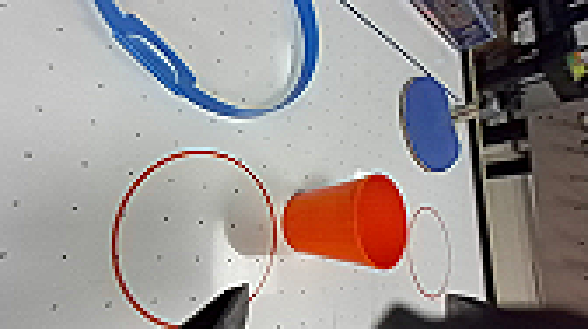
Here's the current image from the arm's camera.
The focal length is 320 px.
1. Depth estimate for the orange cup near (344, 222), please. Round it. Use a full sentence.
Looking through the camera, the orange cup near (344, 222) is about 21 cm away.
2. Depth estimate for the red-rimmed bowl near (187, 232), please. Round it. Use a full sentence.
Looking through the camera, the red-rimmed bowl near (187, 232) is about 22 cm away.
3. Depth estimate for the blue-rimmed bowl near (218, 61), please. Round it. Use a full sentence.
Looking through the camera, the blue-rimmed bowl near (218, 61) is about 26 cm away.
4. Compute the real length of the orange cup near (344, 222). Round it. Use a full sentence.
Based on the photo, the length of the orange cup near (344, 222) is estimated at 10 cm.
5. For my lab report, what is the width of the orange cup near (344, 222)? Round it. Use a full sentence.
Side to side, the width of the orange cup near (344, 222) is about 5 cm.
